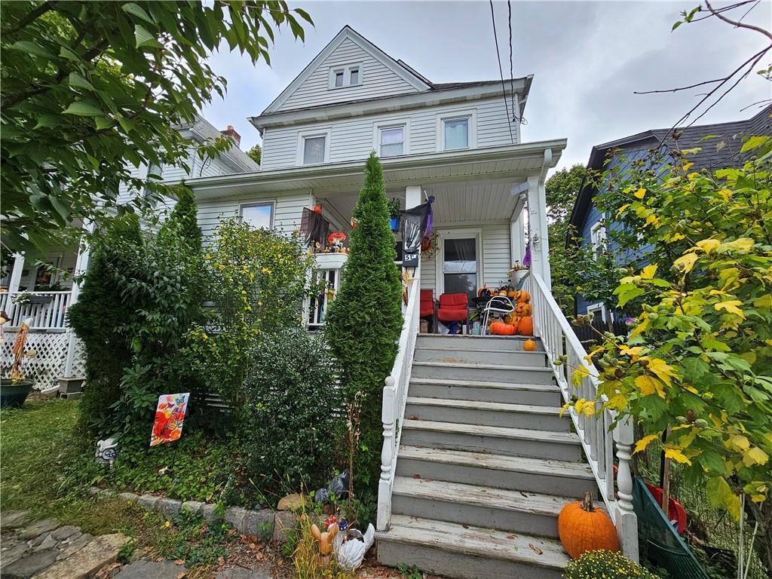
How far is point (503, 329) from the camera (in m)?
4.99
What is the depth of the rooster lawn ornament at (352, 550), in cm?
227.0
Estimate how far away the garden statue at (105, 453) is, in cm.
361.4
